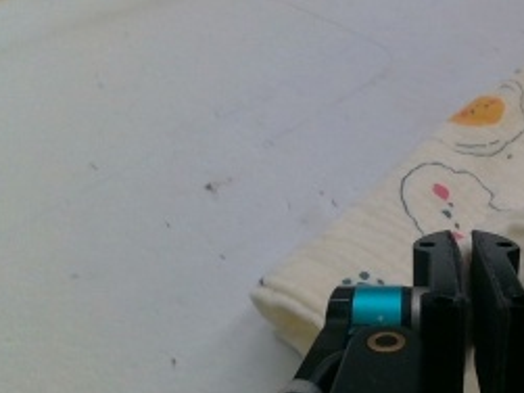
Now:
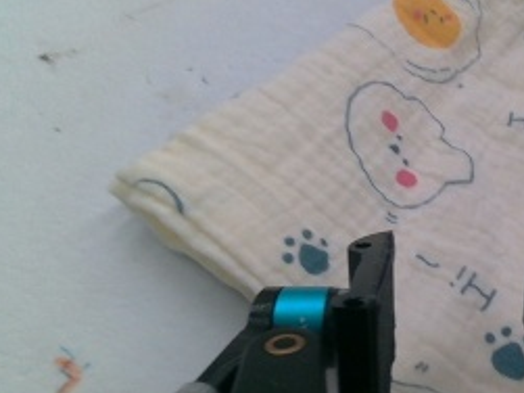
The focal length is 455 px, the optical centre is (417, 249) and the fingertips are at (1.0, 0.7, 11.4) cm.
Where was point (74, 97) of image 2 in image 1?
[233, 224]
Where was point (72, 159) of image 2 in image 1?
[235, 285]
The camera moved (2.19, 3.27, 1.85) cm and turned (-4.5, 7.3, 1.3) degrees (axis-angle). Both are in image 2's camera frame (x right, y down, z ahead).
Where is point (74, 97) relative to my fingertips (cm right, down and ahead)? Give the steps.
Same point in image 1: (233, 224)
Lens distortion: small
With the camera's turn undone = (233, 224) rotated by (4.5, -7.3, -1.3) degrees = (159, 190)
Shift in y = 190 - 97 = 93 px
Pixels from centre = 190 - 249 = -59 px
Depth = (focal length * move down - pixels from centre * move ahead) / shift = (455 * 3.27 - (-59) * 1.85) / 93 = (1487.85 - (-109.15)) / 93 = 1597 / 93 = 17.2 cm
Right of the camera ~ -13.2 cm
Down from the camera ~ -5.8 cm
Offset = (right, down, depth) - fingertips = (-13.2, -5.8, 17.2) - (1.0, 0.7, 11.4) = (-14.2, -6.5, 5.8) cm
Would the fingertips close on that exact spot? no
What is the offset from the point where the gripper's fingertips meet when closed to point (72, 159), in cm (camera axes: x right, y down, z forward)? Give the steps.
Same point in image 1: (235, 285)
Lens distortion: small
With the camera's turn undone = (235, 285) rotated by (4.5, -7.3, -1.3) degrees = (165, 255)
Shift in y = 255 - 159 = 96 px
Pixels from centre = 255 - 249 = 6 px
Depth = (focal length * move down - pixels from centre * move ahead) / shift = (455 * 3.27 - 6 * 1.85) / 96 = (1487.85 - 11.1) / 96 = 1476.75 / 96 = 15.4 cm
Right of the camera ~ -11.9 cm
Down from the camera ~ -3.1 cm
Offset = (right, down, depth) - fingertips = (-11.9, -3.1, 15.4) - (1.0, 0.7, 11.4) = (-12.9, -3.8, 4.0) cm
Would the fingertips close on that exact spot? no
